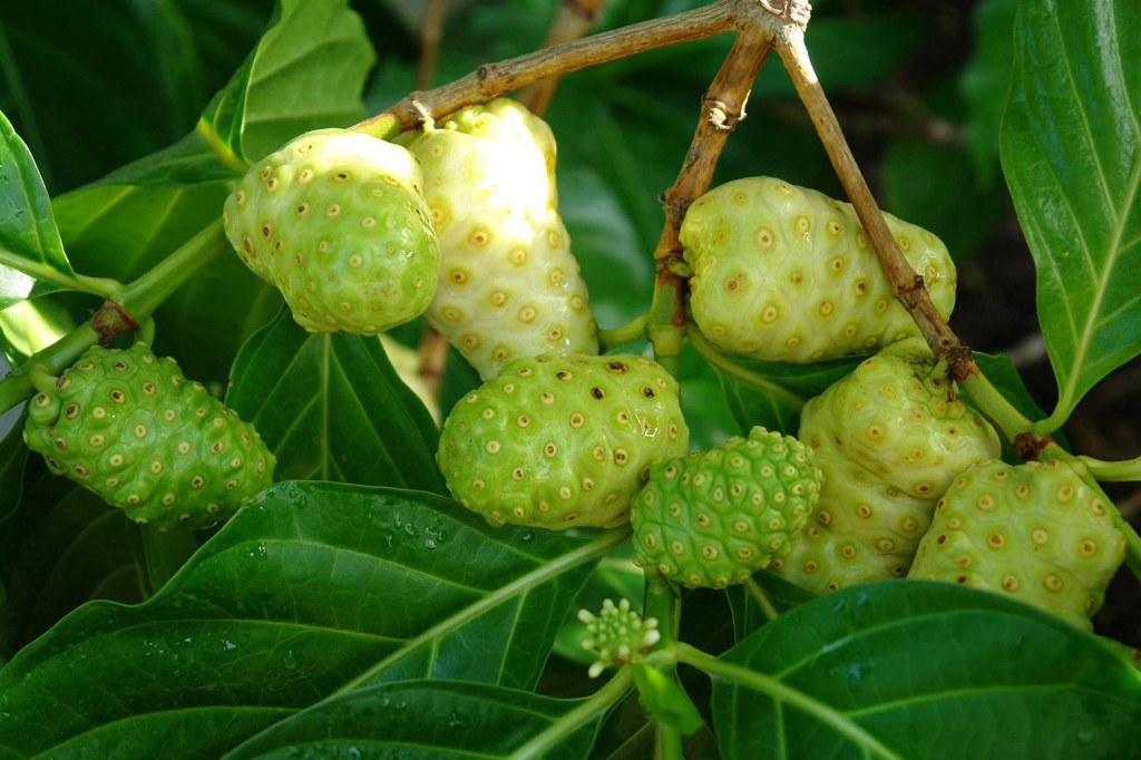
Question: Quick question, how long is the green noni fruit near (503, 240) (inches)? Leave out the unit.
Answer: 3.2

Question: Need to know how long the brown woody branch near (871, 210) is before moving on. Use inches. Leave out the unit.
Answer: 4.7

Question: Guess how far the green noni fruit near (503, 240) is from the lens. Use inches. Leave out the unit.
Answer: 20.6

